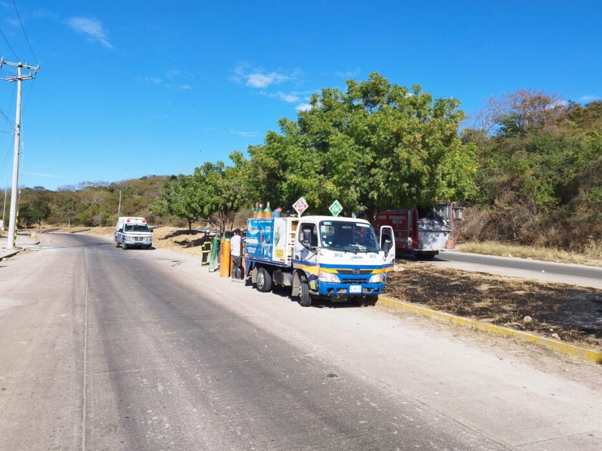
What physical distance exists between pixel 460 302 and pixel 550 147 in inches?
1064

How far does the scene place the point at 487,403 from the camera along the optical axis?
208 inches

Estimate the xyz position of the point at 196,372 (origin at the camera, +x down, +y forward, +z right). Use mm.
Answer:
(1861, 6026, -1325)

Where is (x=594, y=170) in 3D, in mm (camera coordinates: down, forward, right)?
(-3294, 28370, 17417)

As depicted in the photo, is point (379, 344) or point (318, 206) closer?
point (379, 344)

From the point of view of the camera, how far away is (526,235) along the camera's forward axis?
102ft

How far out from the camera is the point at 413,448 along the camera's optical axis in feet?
13.5

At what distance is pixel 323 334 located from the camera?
8.43 metres

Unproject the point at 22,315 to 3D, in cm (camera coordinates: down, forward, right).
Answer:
(179, 940, -556)

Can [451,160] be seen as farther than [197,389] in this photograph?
Yes

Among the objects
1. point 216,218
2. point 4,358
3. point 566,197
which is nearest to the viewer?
point 4,358

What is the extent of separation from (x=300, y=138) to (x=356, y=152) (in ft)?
14.3

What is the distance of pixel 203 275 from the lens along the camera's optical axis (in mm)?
17615

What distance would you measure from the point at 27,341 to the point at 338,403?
205 inches

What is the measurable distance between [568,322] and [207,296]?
26.8 feet

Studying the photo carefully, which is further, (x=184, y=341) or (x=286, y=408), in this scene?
(x=184, y=341)

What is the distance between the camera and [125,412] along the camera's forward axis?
4.74 meters

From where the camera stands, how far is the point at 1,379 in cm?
561

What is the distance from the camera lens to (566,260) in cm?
2387

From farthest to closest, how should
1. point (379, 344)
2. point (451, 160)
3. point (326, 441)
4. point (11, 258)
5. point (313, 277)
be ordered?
1. point (11, 258)
2. point (451, 160)
3. point (313, 277)
4. point (379, 344)
5. point (326, 441)

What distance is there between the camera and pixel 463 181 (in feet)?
64.3

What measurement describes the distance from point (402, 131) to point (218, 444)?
49.3 ft

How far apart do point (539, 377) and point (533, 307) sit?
474 centimetres
